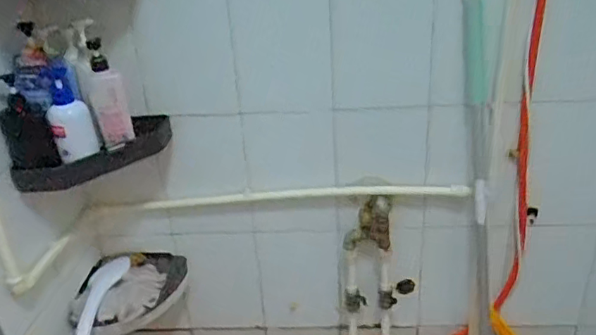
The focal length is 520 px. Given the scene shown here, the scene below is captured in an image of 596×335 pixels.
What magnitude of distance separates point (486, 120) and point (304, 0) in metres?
0.556

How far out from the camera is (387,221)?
116.5 cm

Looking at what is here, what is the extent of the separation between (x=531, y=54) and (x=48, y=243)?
3.512 feet

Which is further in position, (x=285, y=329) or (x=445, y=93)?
(x=285, y=329)

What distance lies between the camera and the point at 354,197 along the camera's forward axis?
114.8cm

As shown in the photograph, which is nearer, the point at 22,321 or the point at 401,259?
the point at 22,321

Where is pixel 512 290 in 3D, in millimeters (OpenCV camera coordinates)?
(530, 304, 1287)

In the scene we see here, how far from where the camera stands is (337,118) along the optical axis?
3.786 feet

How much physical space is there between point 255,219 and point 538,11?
2.416ft

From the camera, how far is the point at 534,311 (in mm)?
1304

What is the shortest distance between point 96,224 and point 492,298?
0.967 metres

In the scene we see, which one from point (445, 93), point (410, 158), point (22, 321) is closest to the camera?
point (22, 321)

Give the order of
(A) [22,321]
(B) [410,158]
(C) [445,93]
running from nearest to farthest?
(A) [22,321]
(C) [445,93]
(B) [410,158]

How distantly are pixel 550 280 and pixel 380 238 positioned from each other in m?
0.462

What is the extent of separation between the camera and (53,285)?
1064 millimetres

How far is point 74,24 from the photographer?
934mm

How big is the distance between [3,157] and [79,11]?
0.291 metres

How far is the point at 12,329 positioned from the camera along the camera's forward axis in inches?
35.59

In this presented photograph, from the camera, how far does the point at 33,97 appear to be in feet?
2.950

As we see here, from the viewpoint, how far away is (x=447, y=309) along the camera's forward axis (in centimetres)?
128.9

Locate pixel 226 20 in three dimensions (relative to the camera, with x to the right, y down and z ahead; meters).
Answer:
(-0.147, -0.301, 1.069)

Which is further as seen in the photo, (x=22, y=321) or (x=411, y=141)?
(x=411, y=141)

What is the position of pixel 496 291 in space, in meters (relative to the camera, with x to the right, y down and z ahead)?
(0.486, 0.305, 1.277)
